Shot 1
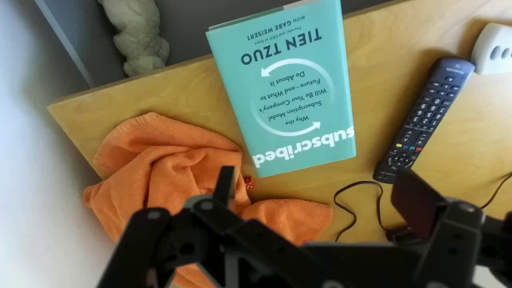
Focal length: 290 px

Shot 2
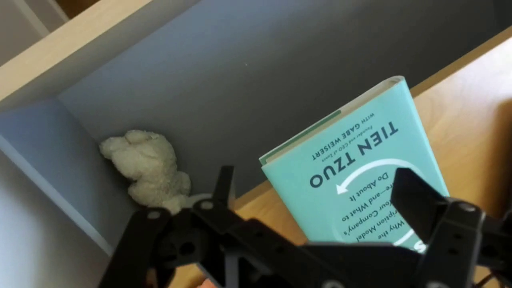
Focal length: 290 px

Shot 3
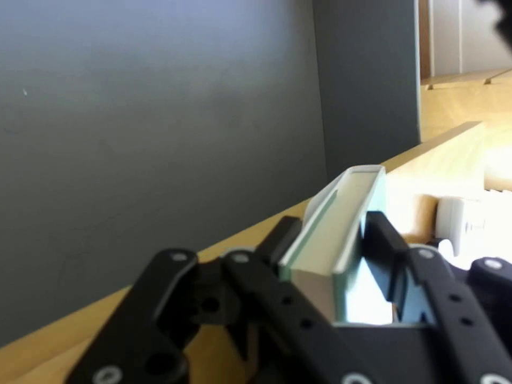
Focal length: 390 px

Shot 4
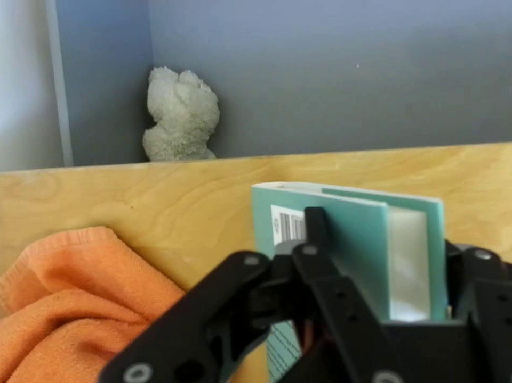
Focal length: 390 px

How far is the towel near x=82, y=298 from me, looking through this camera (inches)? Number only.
12.2
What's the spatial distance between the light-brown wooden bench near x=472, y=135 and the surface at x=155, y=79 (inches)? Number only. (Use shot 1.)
19.5
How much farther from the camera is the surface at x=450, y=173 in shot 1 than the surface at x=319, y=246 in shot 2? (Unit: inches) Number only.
16.5
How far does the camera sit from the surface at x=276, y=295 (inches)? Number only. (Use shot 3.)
3.9
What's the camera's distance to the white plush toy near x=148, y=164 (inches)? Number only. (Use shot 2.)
17.7
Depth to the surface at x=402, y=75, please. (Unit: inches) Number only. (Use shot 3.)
21.1
